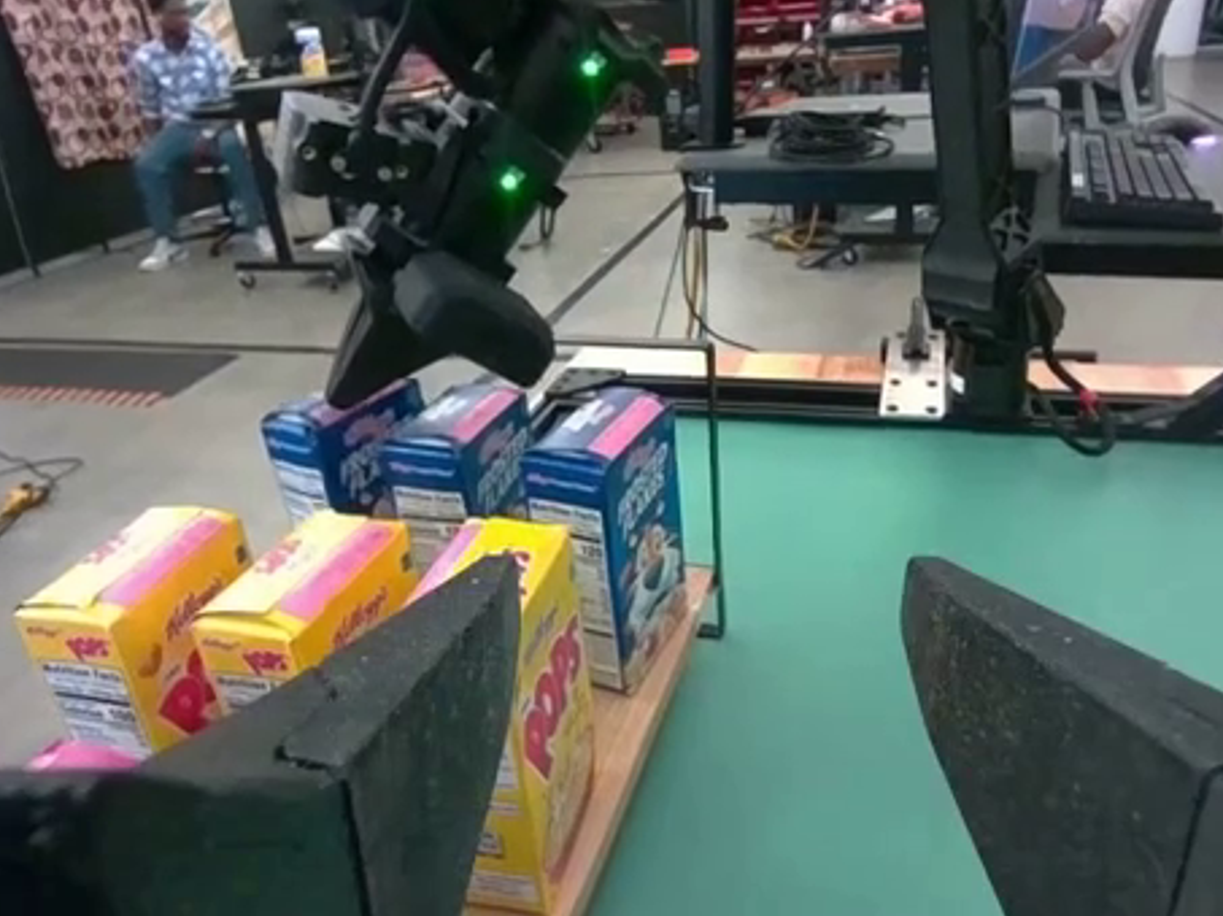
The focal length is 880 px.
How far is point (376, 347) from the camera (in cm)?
39.8
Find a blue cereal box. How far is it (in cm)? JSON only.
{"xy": [600, 468], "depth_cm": 35.7}
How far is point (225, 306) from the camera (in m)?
4.231
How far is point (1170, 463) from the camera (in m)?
0.623
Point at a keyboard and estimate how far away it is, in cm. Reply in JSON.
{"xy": [1127, 190], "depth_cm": 99.9}
